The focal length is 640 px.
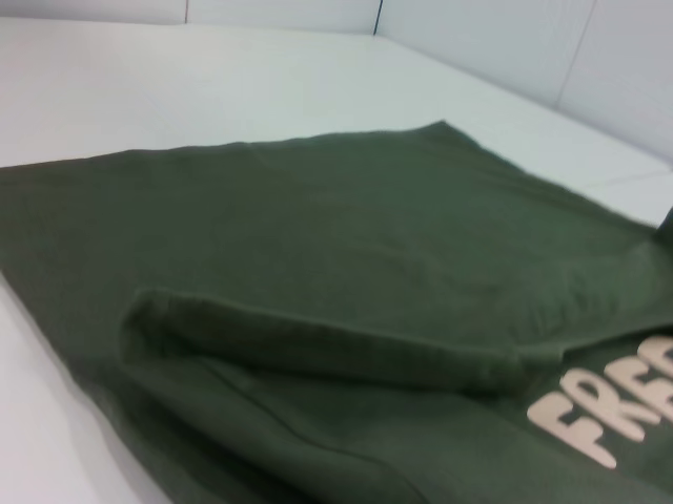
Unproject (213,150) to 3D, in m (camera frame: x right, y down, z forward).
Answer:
(-0.097, -0.089, 0.540)

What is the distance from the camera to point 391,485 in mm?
257

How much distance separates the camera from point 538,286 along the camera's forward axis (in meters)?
0.440

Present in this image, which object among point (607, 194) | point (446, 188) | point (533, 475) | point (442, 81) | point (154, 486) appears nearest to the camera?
point (154, 486)

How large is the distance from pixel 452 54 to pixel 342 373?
86.6cm

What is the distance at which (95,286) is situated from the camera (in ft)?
1.122

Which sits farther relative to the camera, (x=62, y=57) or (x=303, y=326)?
(x=62, y=57)

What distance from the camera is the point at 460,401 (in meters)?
0.320

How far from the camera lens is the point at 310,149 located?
589 mm

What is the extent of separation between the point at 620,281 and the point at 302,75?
0.493 m

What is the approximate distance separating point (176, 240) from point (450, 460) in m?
0.214

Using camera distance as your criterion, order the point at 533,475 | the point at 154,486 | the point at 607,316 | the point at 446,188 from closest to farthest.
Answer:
the point at 154,486 < the point at 533,475 < the point at 607,316 < the point at 446,188

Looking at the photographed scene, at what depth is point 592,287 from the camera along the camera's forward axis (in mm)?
452

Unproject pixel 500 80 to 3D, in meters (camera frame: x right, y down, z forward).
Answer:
(0.266, -0.275, 1.006)

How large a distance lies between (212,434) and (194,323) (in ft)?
0.183

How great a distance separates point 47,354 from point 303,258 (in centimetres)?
16.7

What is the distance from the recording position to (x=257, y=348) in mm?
305

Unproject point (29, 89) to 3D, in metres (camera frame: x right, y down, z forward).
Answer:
(-0.267, -0.149, 0.578)

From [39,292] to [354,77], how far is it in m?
0.622

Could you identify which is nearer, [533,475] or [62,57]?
[533,475]

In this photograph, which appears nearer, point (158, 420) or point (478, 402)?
point (158, 420)

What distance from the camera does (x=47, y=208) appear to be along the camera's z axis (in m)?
0.403

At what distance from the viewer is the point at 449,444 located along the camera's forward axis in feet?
0.953
